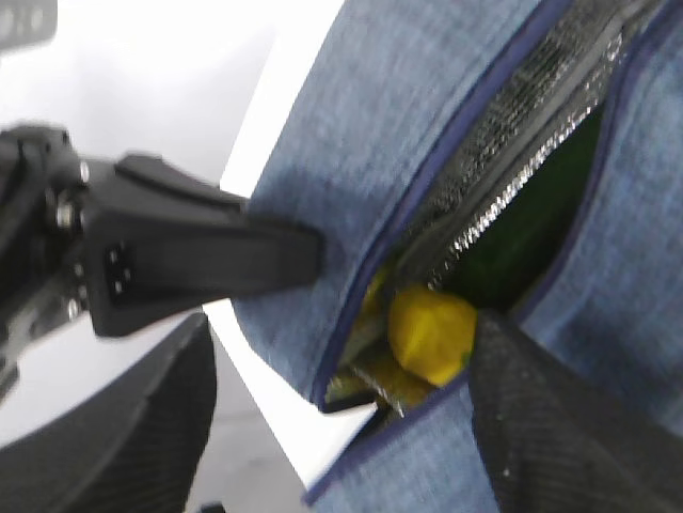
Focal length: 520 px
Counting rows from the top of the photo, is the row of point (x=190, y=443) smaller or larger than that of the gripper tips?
The row number is larger for point (x=190, y=443).

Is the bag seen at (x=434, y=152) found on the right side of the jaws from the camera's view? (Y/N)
Y

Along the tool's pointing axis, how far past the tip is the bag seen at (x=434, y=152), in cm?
The bag seen at (x=434, y=152) is 2.0 cm ahead.

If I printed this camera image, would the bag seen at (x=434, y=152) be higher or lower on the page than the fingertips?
The bag seen at (x=434, y=152) is higher in the camera image.

